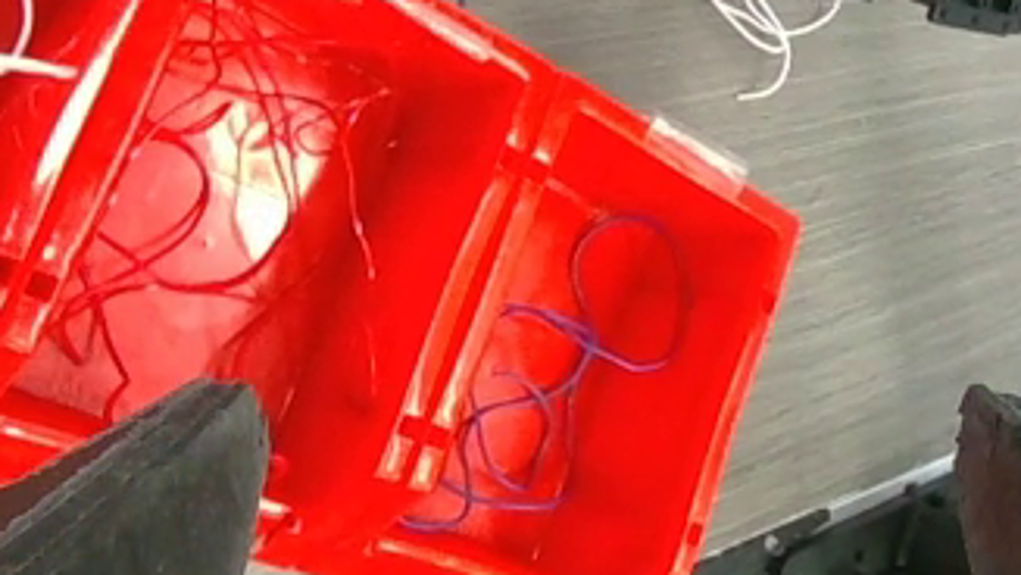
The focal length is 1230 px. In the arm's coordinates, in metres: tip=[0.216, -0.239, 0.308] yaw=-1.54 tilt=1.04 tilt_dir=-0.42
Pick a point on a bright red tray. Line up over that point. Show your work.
Bright red tray: pixel (301, 182)
Where the gripper would land: (61, 331)
Gap right in the image ≈ 0.077 m
Gap up in the image ≈ 0.050 m
Image right, in the arm's axes = (cos(yaw), sin(yaw)) = (cos(-1.54), sin(-1.54)) = (0.031, -1.000)
Image up, in the arm's axes = (-sin(yaw), cos(yaw)) = (1.000, 0.031)
Move = gap right · image right + gap up · image up = 0.077 · (0.031, -1.000) + 0.050 · (1.000, 0.031) = (0.052, -0.075) m
Goal = tip + move = (0.216, -0.239) + (0.052, -0.075) = (0.268, -0.314) m
Length of the move = √(0.052² + (-0.075)²) = 0.091 m
Lined up before moving (within 0.02 m)? 0.091 ≥ 0.02, so no
